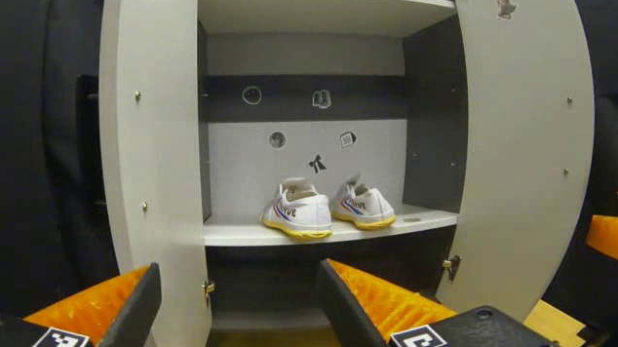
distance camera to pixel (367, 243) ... 77 cm.
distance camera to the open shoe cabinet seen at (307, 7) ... 47 cm.
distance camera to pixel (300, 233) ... 44 cm.
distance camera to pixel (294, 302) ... 62 cm.
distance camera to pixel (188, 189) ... 36 cm.
